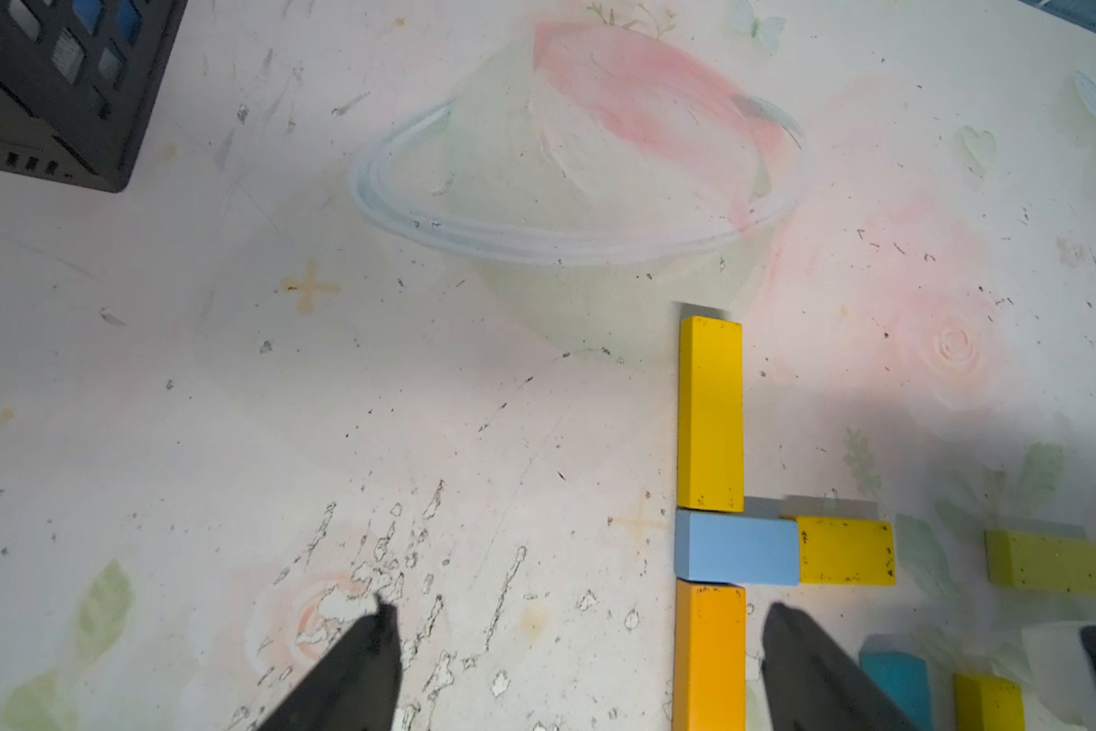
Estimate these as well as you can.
the long yellow block near x=710, y=409_width:
3.3 cm
estimated 3D distance, the long yellow block near x=710, y=409 to the wider yellow block near x=988, y=701:
20.4 cm
estimated depth of the light blue block near x=731, y=550:
25.1 cm
the long yellow block near x=710, y=409 depth (from camera):
26.5 cm
